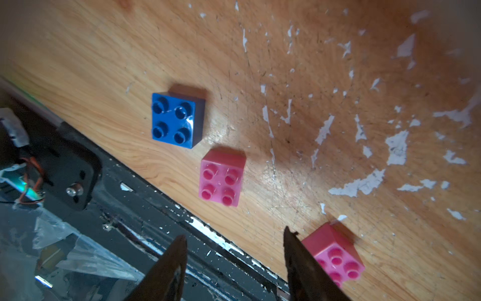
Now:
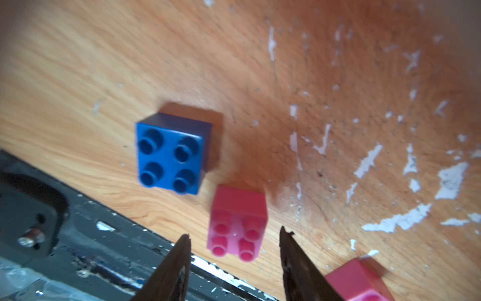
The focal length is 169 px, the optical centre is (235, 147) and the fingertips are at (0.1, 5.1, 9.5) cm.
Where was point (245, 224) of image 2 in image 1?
[226, 173]
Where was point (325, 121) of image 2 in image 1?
[287, 96]
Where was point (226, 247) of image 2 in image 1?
[212, 192]
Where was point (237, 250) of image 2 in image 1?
[220, 195]
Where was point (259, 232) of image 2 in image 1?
[235, 179]
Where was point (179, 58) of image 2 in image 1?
[183, 52]
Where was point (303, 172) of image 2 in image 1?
[274, 139]
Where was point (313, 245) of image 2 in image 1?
[289, 208]
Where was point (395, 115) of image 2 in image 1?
[340, 91]
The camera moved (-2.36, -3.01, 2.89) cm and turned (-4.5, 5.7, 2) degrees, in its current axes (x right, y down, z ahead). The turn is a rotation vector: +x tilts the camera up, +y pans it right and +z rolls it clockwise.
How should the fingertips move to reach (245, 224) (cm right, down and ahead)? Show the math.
In image 1: (226, 173)
Lens distortion: small
With the camera's turn undone = (226, 173) rotated by (4.5, -5.7, -2) degrees = (210, 160)
Shift in y = 160 - 224 = -64 px
Pixels from centre = 160 - 147 = 13 px
Depth = (focal length * move down - pixels from centre * move ahead) / shift = (169 * (-3.01) - 13 * 2.89) / (-64) = (-508.69 - 37.57) / (-64) = -546.26 / (-64) = 8.5 cm
Right of the camera: about 0.5 cm
Down from the camera: about 3.6 cm
Offset = (right, down, depth) - fingertips = (0.5, 3.6, 8.5) - (0.1, 5.1, 9.5) = (0.4, -1.5, -1.0) cm
Between the fingers? maybe
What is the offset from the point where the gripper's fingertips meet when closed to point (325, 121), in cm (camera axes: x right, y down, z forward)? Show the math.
In image 1: (287, 96)
Lens distortion: small
With the camera's turn undone = (287, 96) rotated by (4.5, -5.7, -2) degrees = (268, 81)
Shift in x = 268 - 325 = -57 px
Pixels from centre = 268 - 235 = 33 px
Depth = (focal length * move right - pixels from centre * move ahead) / shift = (169 * (-2.36) - 33 * 2.89) / (-57) = (-398.84 - 95.37) / (-57) = -494.21 / (-57) = 8.7 cm
Right of the camera = (x - centre x) * depth / focal length = (325 - 235) * 8.7 / 169 = 4.6 cm
Down from the camera = (y - centre y) * depth / focal length = (121 - 147) * 8.7 / 169 = -1.3 cm
Offset = (right, down, depth) - fingertips = (4.6, -1.3, 8.7) - (0.1, 5.1, 9.5) = (4.5, -6.4, -0.8) cm
Between the fingers? no
